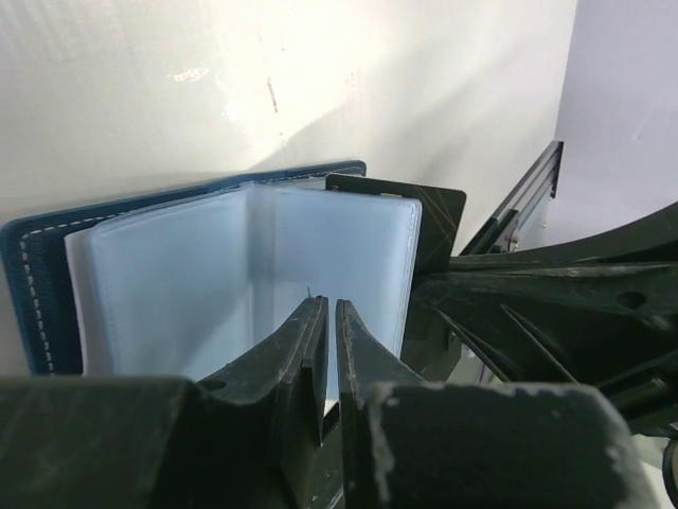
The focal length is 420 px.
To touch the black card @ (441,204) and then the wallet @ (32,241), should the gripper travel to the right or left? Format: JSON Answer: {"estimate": "left"}
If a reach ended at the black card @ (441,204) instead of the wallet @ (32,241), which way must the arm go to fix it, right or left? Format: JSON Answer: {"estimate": "left"}
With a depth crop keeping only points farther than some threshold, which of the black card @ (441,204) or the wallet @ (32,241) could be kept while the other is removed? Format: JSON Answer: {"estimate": "the black card"}
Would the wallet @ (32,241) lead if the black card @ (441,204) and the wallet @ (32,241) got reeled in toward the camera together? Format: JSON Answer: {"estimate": "yes"}
